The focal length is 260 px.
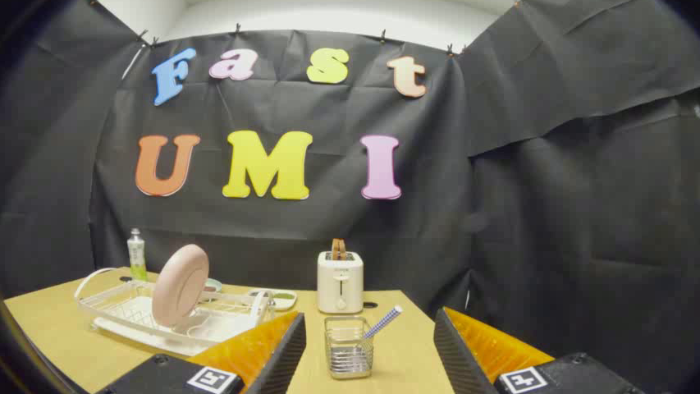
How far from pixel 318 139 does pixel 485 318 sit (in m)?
1.090

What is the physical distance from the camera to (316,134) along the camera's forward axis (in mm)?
1089

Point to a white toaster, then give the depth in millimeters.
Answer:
(339, 281), 640 millimeters

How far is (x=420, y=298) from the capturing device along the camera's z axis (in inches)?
40.62

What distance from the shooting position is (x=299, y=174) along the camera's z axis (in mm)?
1046

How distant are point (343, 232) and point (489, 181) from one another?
64.3 centimetres

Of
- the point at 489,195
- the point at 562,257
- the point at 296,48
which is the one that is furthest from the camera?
the point at 296,48

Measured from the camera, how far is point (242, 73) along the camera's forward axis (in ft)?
3.496

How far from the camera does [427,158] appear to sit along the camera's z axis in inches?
44.74

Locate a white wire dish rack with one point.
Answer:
[119,311]

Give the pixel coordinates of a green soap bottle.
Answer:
[136,254]

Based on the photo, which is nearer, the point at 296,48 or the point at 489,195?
the point at 489,195

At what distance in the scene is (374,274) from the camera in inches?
40.63

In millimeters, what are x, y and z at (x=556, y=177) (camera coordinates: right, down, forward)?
(612, -79, 610)

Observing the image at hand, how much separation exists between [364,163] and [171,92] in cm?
107.2

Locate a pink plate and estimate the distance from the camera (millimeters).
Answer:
(180, 285), 394 millimeters

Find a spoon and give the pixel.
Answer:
(383, 322)

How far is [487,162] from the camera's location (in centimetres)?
99.7

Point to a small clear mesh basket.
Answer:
[349, 347]

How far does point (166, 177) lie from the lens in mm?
938

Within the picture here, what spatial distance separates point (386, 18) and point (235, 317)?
1.831 metres

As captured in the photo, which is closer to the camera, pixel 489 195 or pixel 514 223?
pixel 514 223

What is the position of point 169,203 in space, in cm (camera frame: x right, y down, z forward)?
(-76.8, 1.5, 92.6)
